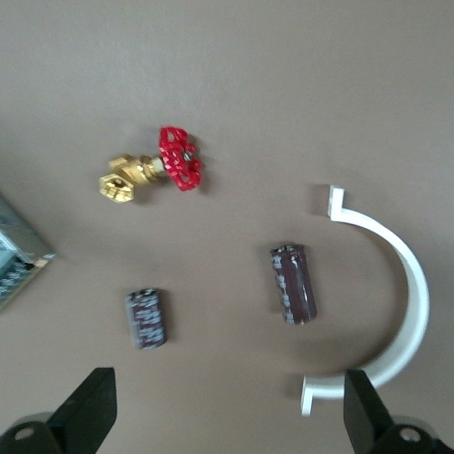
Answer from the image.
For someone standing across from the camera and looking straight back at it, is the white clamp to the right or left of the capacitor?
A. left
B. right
A
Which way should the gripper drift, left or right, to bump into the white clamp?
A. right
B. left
A
